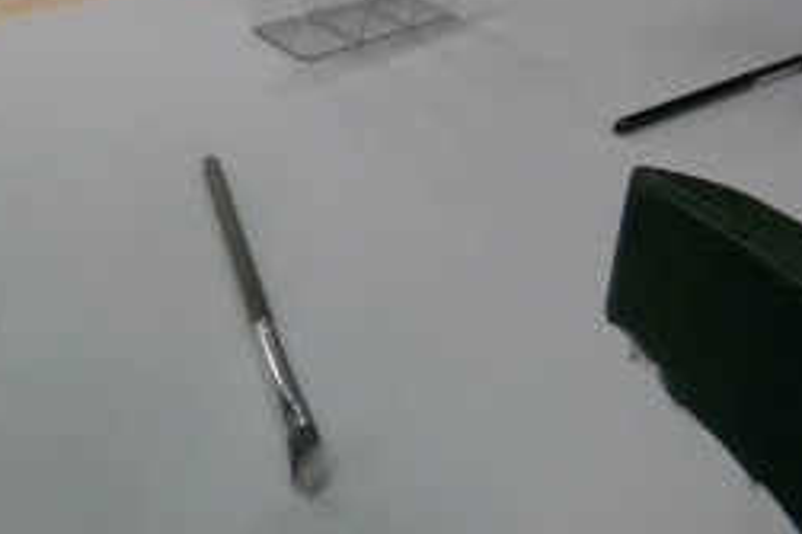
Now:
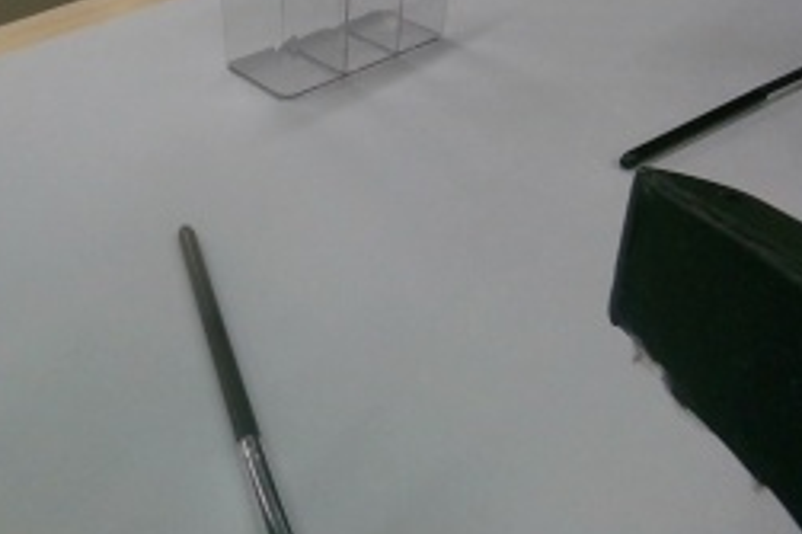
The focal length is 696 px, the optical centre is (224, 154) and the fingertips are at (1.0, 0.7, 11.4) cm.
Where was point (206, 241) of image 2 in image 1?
[230, 175]
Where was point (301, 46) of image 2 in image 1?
[323, 16]
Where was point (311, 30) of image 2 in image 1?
[333, 3]
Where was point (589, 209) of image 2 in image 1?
[587, 172]
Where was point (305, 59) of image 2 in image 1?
[326, 28]
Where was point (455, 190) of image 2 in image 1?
[461, 145]
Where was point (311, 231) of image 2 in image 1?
[327, 174]
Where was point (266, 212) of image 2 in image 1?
[286, 156]
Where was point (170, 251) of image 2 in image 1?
[196, 182]
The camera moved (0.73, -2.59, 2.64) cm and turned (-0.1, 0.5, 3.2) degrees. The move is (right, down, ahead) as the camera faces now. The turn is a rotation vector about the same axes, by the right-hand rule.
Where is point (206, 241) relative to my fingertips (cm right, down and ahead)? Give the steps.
In image 1: (230, 175)
Lens distortion: small
Without the rotation = (230, 175) rotated by (0.1, -0.5, -3.2) degrees = (225, 174)
Parallax in y = 174 - 241 = -67 px
Pixels from centre = 174 - 154 = 20 px
Depth = (focal length * move down - pixels from centre * move ahead) / parallax = (696 * (-2.59) - 20 * 2.64) / (-67) = (-1802.64 - 52.8) / (-67) = -1855.44 / (-67) = 27.7 cm
Right of the camera = (x - centre x) * depth / focal length = (206 - 224) * 27.7 / 696 = -0.7 cm
Down from the camera = (y - centre y) * depth / focal length = (241 - 154) * 27.7 / 696 = 3.5 cm
Offset = (right, down, depth) - fingertips = (-0.7, 3.5, 27.7) - (1.0, 0.7, 11.4) = (-1.7, 2.8, 16.3) cm
Between the fingers? no
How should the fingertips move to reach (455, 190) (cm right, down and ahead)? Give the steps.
In image 1: (461, 145)
Lens distortion: small
Without the rotation = (461, 145) rotated by (0.1, -0.5, -3.2) degrees = (453, 131)
Parallax in y = 131 - 190 = -59 px
Pixels from centre = 131 - 154 = -23 px
Depth = (focal length * move down - pixels from centre * move ahead) / parallax = (696 * (-2.59) - (-23) * 2.64) / (-59) = (-1802.64 - (-60.72)) / (-59) = -1741.92 / (-59) = 29.5 cm
Right of the camera = (x - centre x) * depth / focal length = (455 - 224) * 29.5 / 696 = 9.8 cm
Down from the camera = (y - centre y) * depth / focal length = (190 - 154) * 29.5 / 696 = 1.5 cm
Offset = (right, down, depth) - fingertips = (9.8, 1.5, 29.5) - (1.0, 0.7, 11.4) = (8.8, 0.8, 18.1) cm
Between the fingers? no
